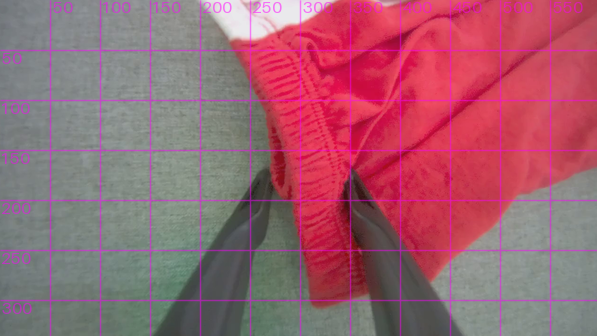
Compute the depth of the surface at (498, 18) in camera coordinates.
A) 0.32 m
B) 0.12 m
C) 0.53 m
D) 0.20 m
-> B
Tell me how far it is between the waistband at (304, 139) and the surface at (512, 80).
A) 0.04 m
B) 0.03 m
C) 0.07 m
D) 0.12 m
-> D
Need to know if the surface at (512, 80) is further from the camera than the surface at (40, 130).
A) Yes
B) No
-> A
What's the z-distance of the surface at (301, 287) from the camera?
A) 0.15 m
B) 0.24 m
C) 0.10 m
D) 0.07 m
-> C
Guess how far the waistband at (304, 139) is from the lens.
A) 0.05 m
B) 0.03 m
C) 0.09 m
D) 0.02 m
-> C
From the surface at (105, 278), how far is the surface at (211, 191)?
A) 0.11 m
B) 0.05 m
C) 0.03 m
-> B
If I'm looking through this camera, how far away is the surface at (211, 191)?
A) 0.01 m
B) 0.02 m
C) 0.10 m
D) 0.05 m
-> C
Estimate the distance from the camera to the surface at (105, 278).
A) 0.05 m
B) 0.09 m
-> B
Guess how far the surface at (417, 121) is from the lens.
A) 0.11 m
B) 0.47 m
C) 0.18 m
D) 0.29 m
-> A
